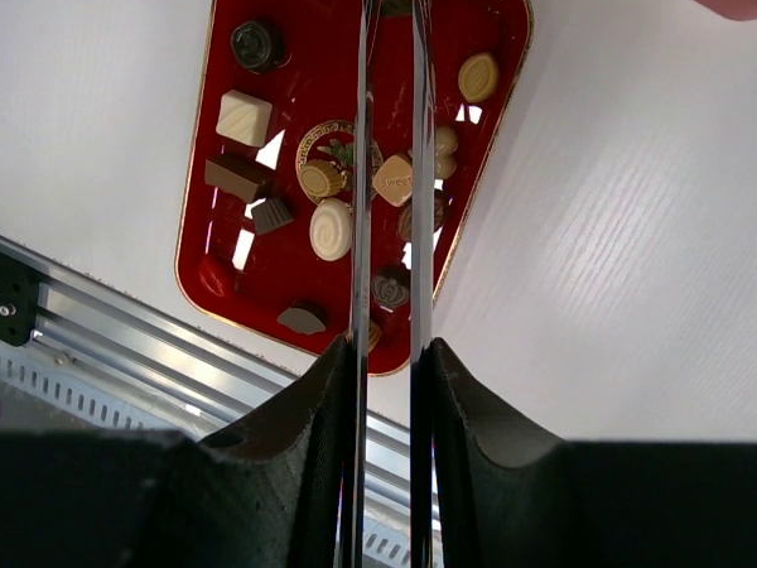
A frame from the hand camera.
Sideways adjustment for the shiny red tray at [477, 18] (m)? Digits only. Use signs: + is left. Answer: -0.042
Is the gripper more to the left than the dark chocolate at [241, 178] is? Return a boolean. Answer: false
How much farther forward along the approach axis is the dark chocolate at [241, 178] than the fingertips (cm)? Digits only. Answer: 15.1
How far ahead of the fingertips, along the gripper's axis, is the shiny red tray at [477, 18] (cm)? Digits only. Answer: 18.6
